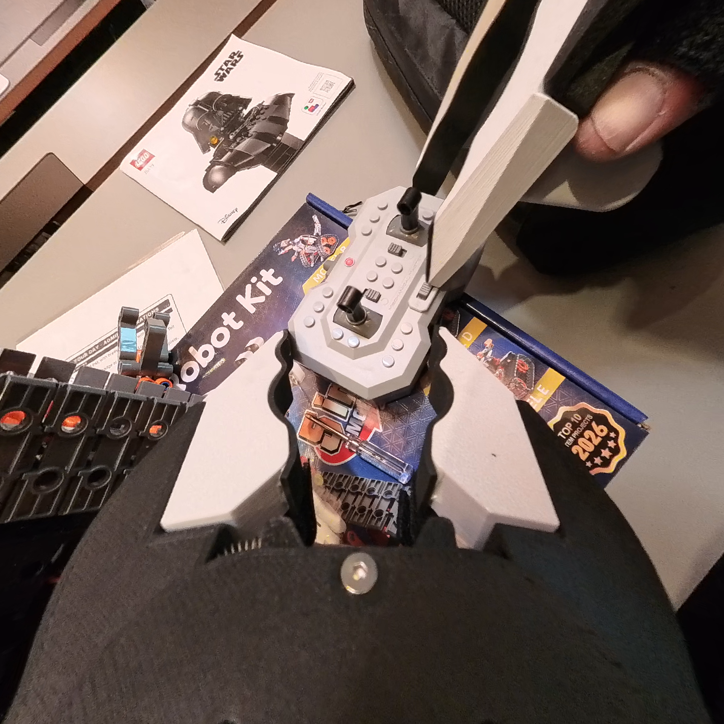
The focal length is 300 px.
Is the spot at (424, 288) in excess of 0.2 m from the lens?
No
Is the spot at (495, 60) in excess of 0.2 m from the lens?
No
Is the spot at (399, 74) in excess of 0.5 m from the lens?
No
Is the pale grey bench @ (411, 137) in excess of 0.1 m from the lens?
Yes
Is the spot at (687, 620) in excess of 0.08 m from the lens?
Yes
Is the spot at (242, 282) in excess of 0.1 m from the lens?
Yes
